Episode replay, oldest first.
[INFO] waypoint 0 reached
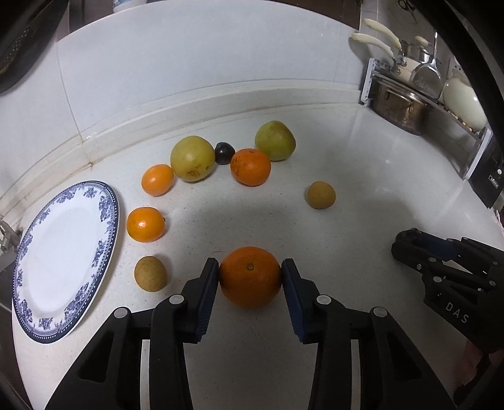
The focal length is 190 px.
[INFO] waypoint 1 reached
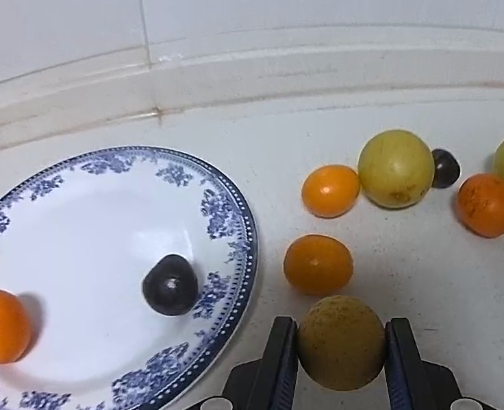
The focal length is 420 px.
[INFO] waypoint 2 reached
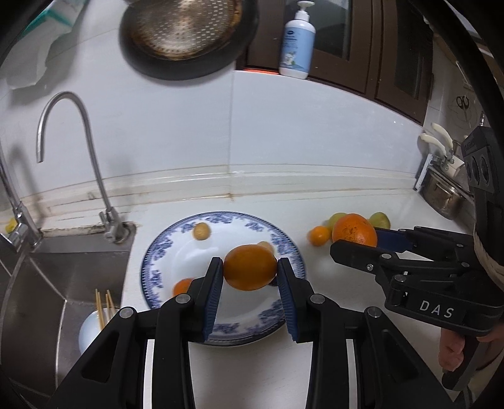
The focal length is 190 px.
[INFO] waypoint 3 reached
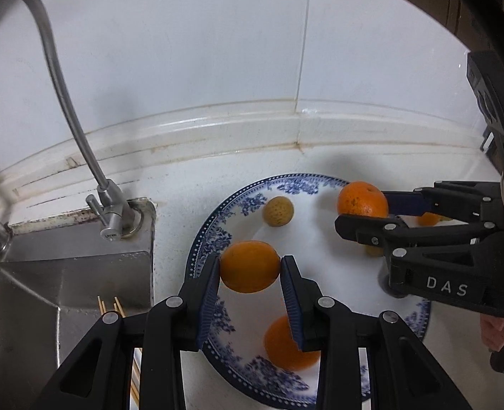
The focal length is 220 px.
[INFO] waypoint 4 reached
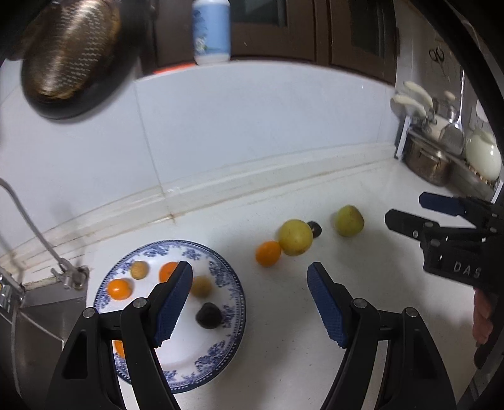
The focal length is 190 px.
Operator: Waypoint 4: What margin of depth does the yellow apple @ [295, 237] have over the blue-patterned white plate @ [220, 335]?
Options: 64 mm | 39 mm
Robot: 64 mm
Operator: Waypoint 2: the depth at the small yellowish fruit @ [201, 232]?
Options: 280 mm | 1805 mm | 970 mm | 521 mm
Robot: 280 mm
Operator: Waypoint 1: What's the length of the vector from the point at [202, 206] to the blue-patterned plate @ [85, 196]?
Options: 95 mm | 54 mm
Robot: 95 mm
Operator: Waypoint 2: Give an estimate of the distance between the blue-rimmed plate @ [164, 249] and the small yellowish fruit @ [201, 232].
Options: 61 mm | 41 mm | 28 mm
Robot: 61 mm
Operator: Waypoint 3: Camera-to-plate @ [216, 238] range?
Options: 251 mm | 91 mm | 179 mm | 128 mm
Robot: 179 mm
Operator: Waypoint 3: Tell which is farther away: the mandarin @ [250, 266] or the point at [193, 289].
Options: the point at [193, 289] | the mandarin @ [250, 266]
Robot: the mandarin @ [250, 266]
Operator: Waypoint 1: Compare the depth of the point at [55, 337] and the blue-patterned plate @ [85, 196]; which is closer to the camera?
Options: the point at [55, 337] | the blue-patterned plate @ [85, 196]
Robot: the point at [55, 337]
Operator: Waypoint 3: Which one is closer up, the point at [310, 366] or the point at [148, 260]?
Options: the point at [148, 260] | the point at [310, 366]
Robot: the point at [310, 366]
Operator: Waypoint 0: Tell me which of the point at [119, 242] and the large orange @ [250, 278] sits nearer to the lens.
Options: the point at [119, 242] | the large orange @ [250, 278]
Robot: the large orange @ [250, 278]
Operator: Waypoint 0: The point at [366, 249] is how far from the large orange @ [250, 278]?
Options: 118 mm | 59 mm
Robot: 118 mm
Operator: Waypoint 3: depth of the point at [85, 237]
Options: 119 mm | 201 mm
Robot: 201 mm
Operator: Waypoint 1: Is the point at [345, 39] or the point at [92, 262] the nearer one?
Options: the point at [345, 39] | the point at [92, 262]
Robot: the point at [92, 262]
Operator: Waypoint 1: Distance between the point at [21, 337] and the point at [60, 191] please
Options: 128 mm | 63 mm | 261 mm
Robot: 128 mm
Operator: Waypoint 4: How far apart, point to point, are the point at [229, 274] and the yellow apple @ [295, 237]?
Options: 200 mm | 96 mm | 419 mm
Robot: 96 mm
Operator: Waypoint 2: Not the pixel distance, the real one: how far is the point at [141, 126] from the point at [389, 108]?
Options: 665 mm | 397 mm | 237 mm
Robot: 665 mm
